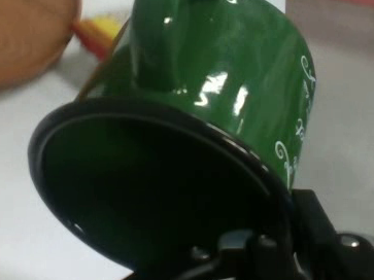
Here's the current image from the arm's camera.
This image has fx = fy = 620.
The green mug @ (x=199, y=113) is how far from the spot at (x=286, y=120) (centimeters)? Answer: 3.6 cm
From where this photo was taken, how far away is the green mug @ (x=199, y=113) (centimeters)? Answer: 15.3 cm
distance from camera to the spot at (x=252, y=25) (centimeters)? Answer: 18.6 cm
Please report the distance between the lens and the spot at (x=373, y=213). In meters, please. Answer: 1.178 m
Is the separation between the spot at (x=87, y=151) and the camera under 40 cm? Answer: yes
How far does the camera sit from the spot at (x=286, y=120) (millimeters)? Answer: 178 mm
